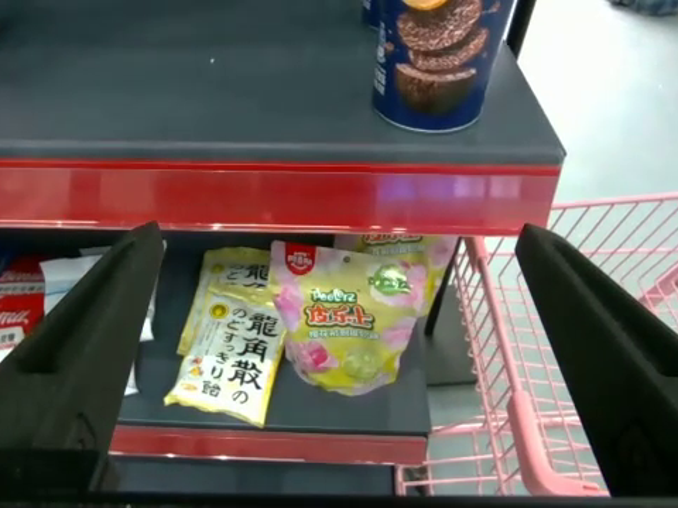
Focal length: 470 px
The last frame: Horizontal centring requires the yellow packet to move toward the right.
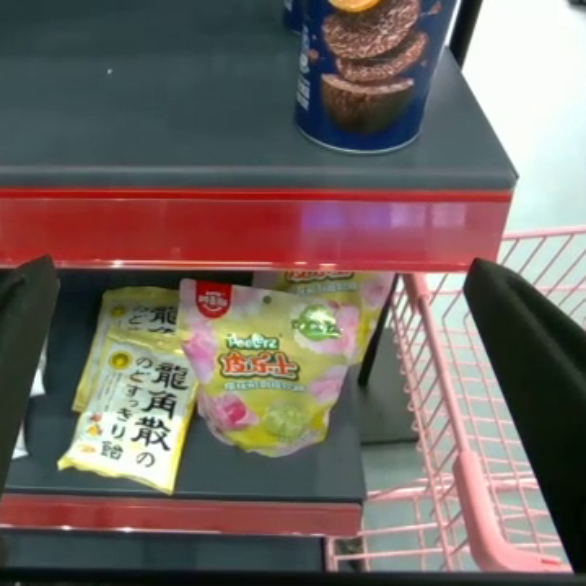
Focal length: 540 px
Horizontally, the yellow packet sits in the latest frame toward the left.
